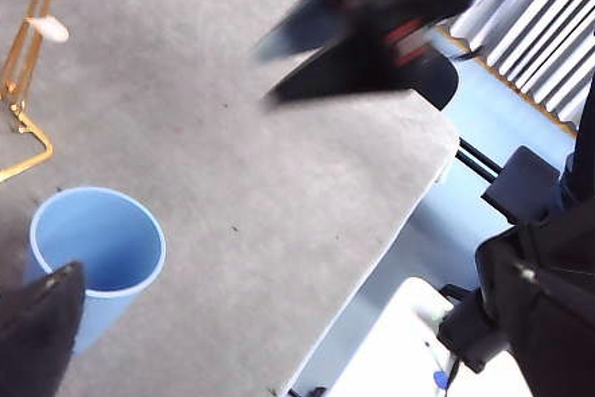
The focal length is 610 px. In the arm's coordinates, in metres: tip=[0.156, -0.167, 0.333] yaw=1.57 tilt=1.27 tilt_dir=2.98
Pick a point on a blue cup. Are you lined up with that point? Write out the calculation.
Blue cup: at (97, 228)
Spot straight below the gripper: below the picture
Gap right in the picture ≈ -0.030 m
Gap up in the picture ≈ 0.212 m
Picture right, in the arm's axes = (cos(yaw), sin(yaw)) = (cos(1.57), sin(1.57)) = (0.001, 1.000)
Picture up, in the arm's axes = (-sin(yaw), cos(yaw)) = (-1.000, 0.001)
Move = gap right · picture right + gap up · picture up = -0.030 · (0.001, 1.000) + 0.212 · (-1.000, 0.001) = (-0.212, -0.030) m
Target = tip + move = (0.156, -0.167) + (-0.212, -0.030) = (-0.056, -0.197) m
Distance to move = √((-0.212)² + (-0.030)²) = 0.214 m
Lined up (within 0.02 m)? 0.214 ≥ 0.02, so no
